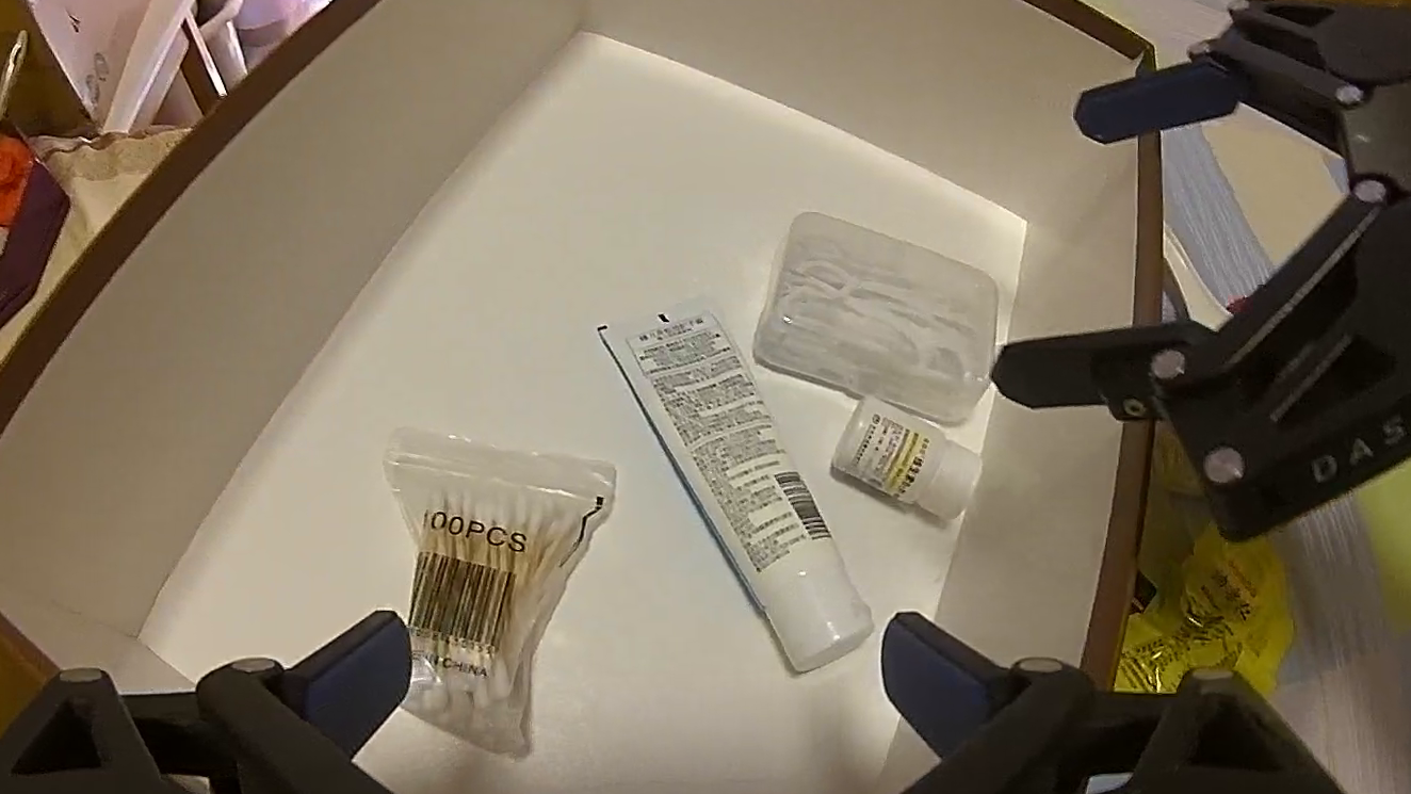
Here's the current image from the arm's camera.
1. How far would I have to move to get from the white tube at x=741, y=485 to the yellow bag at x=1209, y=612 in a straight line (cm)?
About 19.1 cm.
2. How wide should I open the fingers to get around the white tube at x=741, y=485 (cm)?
About 3.3 cm.
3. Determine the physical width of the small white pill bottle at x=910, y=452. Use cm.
About 2.9 cm.
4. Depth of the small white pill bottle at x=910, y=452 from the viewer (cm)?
About 25.2 cm.
